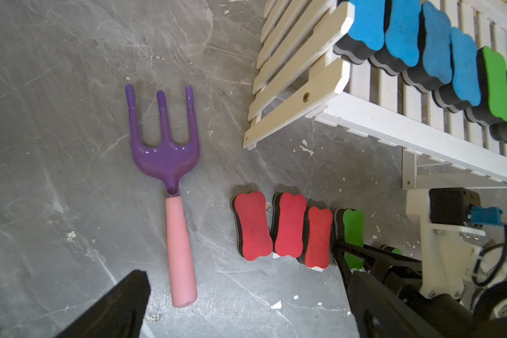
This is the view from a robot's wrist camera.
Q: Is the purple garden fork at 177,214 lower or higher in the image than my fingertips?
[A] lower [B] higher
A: B
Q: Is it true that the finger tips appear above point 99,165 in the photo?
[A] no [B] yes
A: A
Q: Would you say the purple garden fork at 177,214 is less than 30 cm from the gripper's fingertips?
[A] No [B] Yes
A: B
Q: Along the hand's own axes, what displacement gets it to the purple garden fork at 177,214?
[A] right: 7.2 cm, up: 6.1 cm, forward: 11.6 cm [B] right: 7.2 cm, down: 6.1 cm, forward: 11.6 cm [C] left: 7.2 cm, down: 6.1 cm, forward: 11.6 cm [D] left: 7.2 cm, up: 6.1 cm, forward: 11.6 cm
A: C
